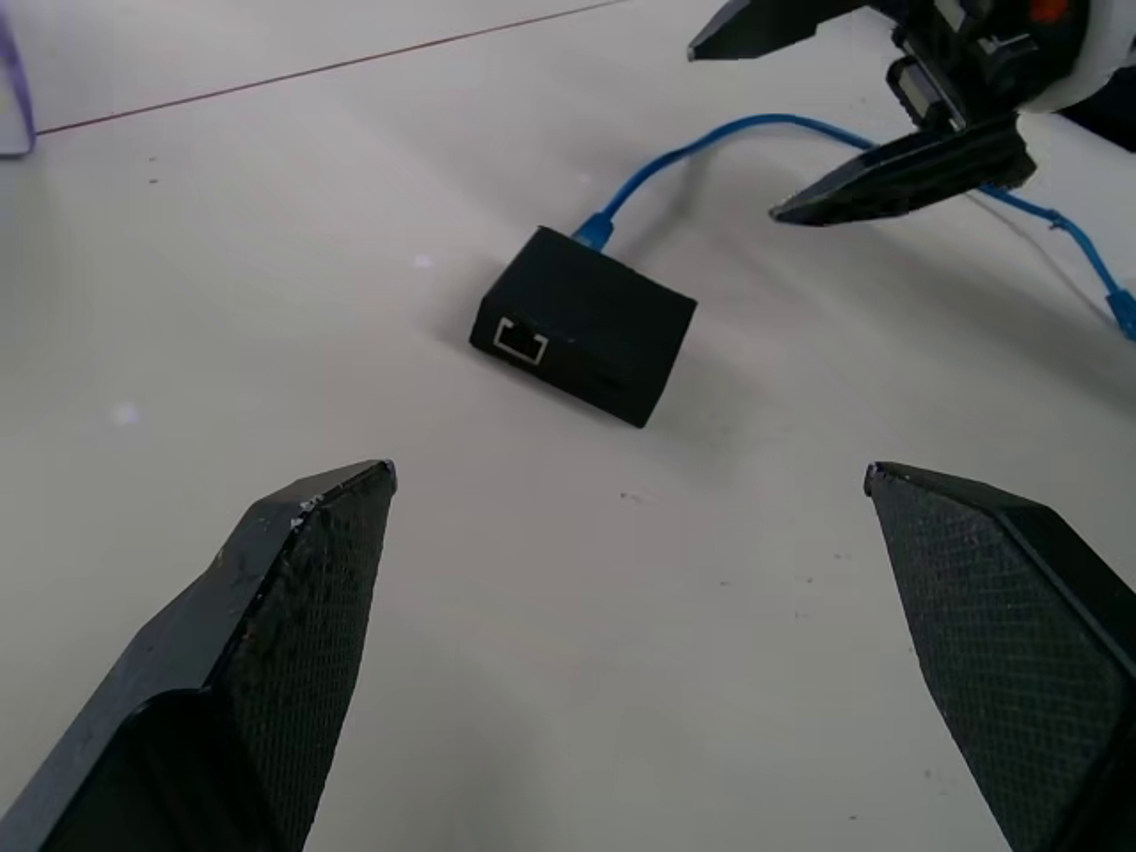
> 2.6 cm wide hole, the small black box at <574, 318> pass or not
Format: JSON
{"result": false}
> Judging from the image, how far is the port at <515, 338> from the small black box at <574, 318> in centimeters? Format: JSON
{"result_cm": 1.7}
